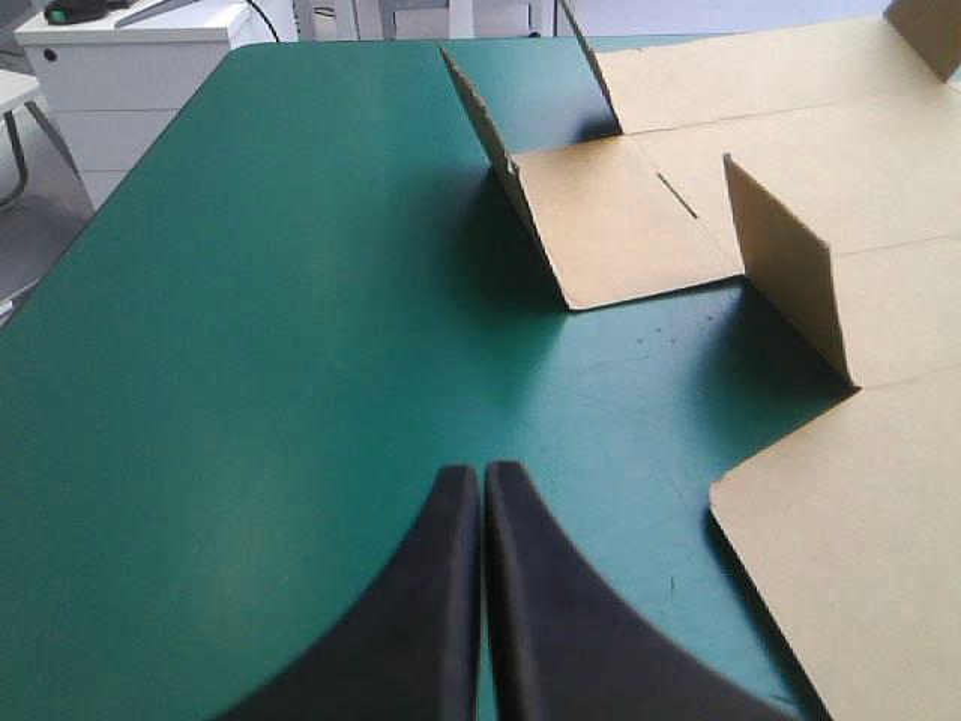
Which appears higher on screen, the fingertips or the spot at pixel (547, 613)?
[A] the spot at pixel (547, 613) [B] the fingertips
B
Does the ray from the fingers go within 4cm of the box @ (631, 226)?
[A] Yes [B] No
B
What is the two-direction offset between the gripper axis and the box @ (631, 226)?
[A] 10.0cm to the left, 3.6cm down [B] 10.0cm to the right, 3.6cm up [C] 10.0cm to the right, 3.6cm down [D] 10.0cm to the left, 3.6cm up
C
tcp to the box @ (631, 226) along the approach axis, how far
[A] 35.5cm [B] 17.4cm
A
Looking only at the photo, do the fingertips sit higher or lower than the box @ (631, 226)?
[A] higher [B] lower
B
